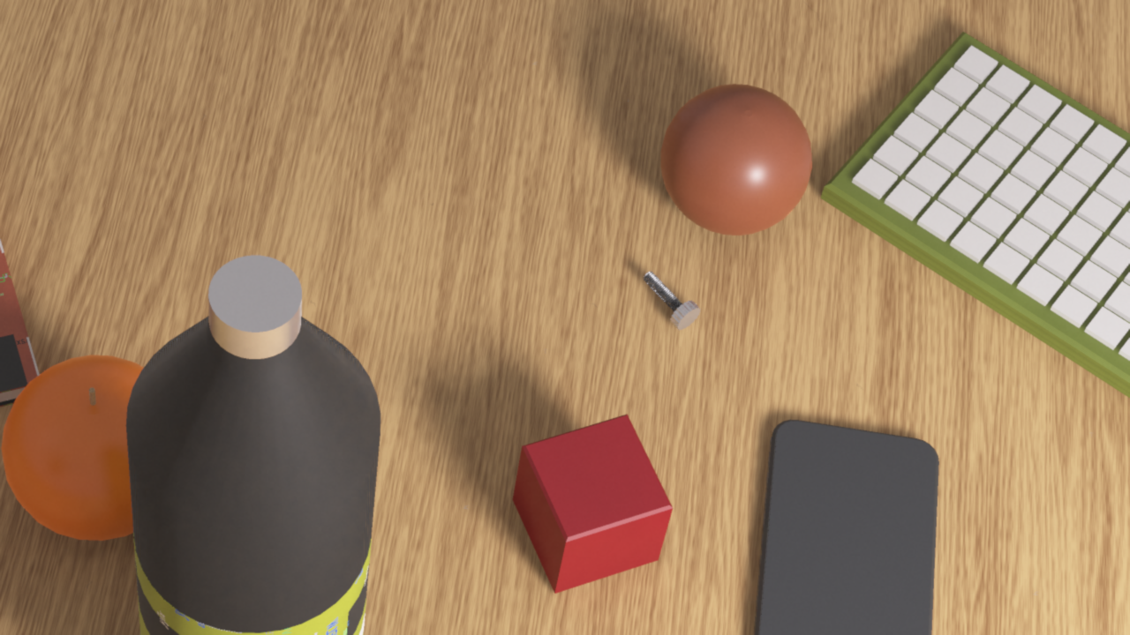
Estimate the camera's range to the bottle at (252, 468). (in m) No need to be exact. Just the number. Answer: 0.9
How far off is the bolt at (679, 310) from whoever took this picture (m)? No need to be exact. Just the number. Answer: 1.2
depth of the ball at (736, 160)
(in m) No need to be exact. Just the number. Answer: 1.2
